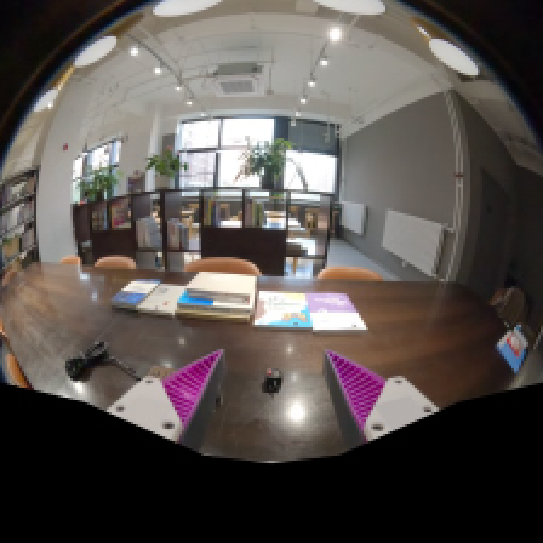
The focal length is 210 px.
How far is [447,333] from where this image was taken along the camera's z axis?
61.0 cm

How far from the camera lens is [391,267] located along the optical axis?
3492mm

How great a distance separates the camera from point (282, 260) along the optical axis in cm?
190.0

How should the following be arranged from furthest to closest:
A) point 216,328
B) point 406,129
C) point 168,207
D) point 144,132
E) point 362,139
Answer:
point 144,132, point 362,139, point 406,129, point 168,207, point 216,328

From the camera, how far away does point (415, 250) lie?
2614 millimetres

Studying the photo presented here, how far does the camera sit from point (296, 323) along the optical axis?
694 millimetres

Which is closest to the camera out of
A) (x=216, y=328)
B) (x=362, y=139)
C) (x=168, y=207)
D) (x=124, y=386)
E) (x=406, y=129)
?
(x=124, y=386)

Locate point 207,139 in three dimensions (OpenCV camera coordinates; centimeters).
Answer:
(-200.4, -407.0, 542.5)

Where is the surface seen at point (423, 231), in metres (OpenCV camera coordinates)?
(2.144, -0.559, 2.407)

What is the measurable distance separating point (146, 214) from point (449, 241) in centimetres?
370.6

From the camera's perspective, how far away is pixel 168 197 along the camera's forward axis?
1827mm

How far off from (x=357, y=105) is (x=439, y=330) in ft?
19.422

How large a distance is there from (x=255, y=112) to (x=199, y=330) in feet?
21.204

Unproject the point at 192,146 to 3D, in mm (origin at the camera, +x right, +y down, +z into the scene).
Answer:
(-2486, -3896, 5482)

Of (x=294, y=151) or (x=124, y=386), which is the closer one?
(x=124, y=386)

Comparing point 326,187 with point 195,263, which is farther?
point 326,187

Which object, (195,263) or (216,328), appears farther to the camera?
(195,263)

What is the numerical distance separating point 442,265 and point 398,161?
2108 mm

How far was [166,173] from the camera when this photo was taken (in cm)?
187.2

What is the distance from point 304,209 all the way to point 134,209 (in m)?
4.675

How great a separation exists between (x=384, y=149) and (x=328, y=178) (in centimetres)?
274.3

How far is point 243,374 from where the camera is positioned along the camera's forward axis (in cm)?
48.6

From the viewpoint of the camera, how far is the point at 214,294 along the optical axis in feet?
2.353
